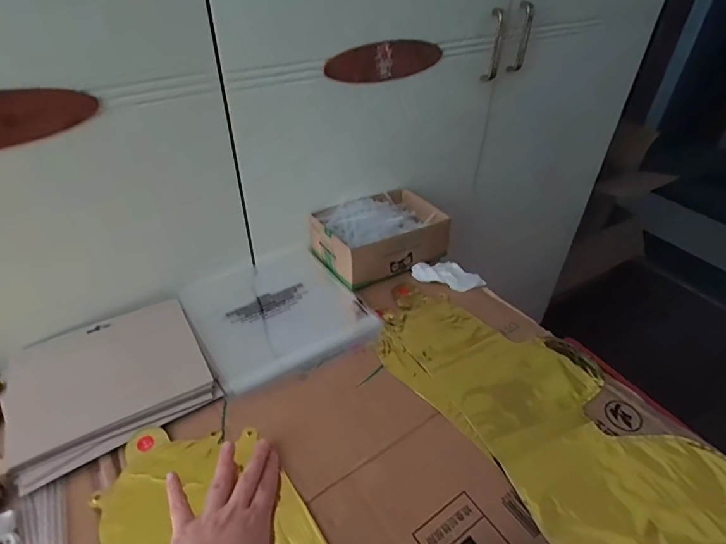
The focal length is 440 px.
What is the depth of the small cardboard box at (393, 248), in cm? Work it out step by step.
Opposite edges: (317, 257), (446, 214)
True span ~ 21.0 cm
Span in pixels = sqrt((446 - 317)**2 + (257 - 214)**2) = 136 px
Depth = focal length * true span / span in pixels = 440 * 21.0 / 136 = 67.9 cm
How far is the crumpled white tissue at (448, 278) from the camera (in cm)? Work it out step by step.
Opposite edges: (412, 265), (486, 284)
True span ~ 11.2 cm
Span in pixels = sqrt((486 - 412)**2 + (284 - 265)**2) = 76 px
Depth = focal length * true span / span in pixels = 440 * 11.2 / 76 = 64.8 cm
